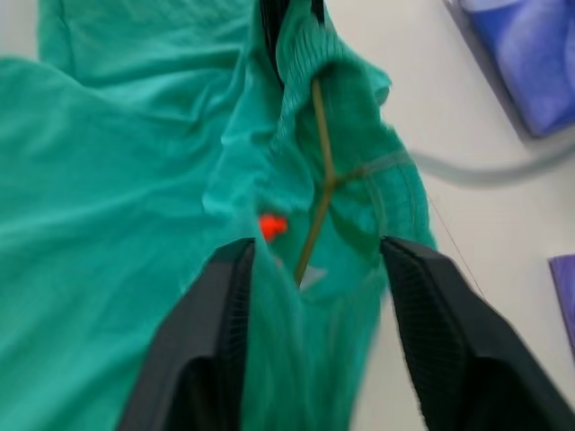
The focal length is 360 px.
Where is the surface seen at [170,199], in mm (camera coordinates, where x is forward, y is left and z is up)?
(195, 62, 10)

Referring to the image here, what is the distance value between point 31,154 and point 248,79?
125 mm

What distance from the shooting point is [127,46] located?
0.219m

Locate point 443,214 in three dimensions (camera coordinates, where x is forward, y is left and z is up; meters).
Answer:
(0.308, -0.141, 0.004)

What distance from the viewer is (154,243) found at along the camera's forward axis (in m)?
0.187

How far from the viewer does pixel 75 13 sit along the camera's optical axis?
0.210 m

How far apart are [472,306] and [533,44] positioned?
0.478 meters

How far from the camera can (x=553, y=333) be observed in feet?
1.102

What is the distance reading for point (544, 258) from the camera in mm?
369

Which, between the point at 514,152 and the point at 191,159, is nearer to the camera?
the point at 191,159

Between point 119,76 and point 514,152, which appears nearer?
point 119,76

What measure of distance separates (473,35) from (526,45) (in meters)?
0.071

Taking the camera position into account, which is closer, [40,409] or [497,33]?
[40,409]

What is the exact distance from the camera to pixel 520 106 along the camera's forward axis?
16.93 inches

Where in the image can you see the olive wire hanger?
(331, 180)

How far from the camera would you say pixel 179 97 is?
0.214 m

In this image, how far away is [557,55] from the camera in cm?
39.6

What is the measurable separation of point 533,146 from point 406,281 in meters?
0.467
